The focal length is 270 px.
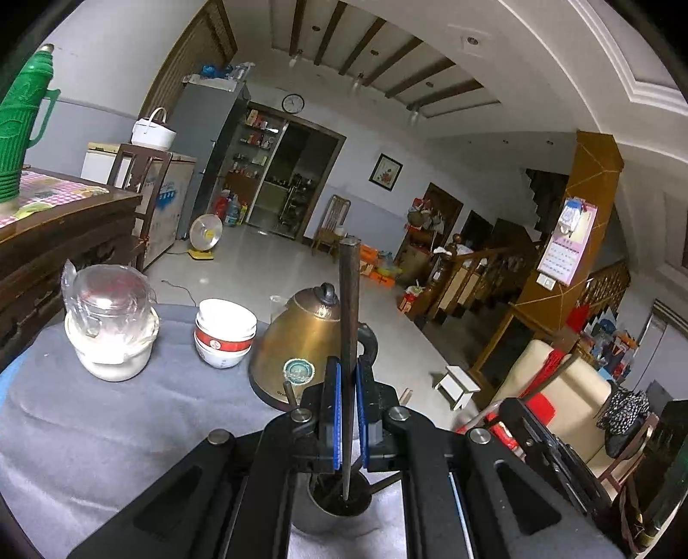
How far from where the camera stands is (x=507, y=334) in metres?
2.060

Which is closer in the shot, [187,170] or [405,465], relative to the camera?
[405,465]

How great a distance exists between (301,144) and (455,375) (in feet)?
14.081

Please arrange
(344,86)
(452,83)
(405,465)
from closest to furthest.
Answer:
1. (405,465)
2. (452,83)
3. (344,86)

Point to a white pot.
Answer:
(112, 339)

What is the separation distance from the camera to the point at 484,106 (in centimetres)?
213.9

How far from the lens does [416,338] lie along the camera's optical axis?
276.2 cm

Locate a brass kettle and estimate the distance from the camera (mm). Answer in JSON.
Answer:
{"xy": [301, 343], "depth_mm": 413}

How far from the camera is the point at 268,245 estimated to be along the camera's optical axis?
11.836 ft

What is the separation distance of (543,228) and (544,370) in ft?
12.591

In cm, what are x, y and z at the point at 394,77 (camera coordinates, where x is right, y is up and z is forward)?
(66.0, 278.6, 248.4)

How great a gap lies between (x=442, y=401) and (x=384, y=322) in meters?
1.170

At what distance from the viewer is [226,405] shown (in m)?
0.393

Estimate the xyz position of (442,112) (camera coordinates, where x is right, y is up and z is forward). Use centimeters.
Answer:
(140.8, 260.0, 289.5)

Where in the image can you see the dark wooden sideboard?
(64, 240)

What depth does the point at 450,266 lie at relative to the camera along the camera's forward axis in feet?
9.808

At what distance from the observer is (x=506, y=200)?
4.741 m

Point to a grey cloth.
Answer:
[107, 434]

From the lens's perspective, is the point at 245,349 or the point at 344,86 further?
the point at 344,86

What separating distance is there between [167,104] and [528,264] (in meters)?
5.004

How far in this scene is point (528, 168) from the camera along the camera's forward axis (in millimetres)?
3313
